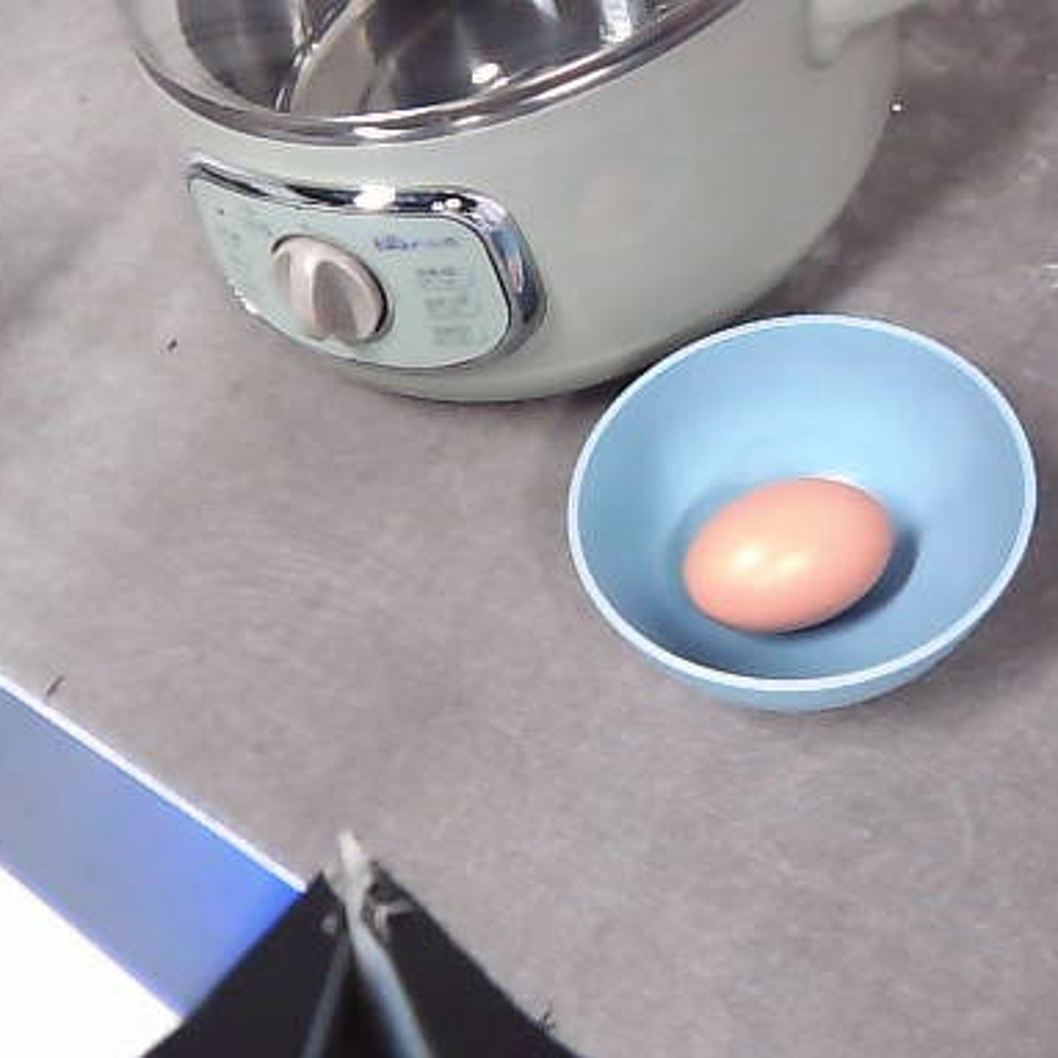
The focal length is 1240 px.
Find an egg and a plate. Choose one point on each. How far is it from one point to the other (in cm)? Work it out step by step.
Egg: at (788, 553), depth ≈ 35.2 cm
Plate: at (653, 592), depth ≈ 37.8 cm
Difference across the image ≈ 3.3 cm
Depth difference = 37.8 − 35.2 = 2.6 cm
Total distance = √(difference across the image² + depth difference²) = √(3.3² + 2.6²) = 4.2 cm
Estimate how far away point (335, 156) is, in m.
0.346
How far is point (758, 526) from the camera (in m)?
0.359
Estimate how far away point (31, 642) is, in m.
0.472
